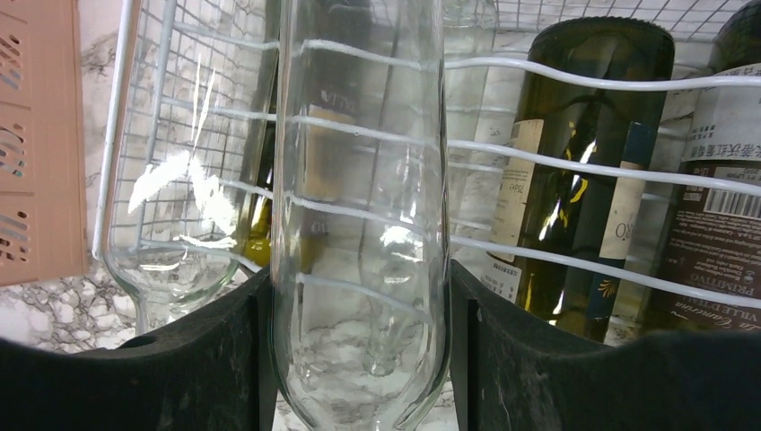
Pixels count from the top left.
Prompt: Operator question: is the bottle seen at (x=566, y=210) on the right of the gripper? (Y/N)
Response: Y

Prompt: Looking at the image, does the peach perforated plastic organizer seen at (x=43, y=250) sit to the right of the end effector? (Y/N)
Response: N

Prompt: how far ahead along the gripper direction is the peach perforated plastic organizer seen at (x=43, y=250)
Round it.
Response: The peach perforated plastic organizer seen at (x=43, y=250): 13cm.

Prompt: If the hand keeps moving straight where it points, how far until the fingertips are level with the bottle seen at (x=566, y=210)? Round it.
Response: About 5cm.

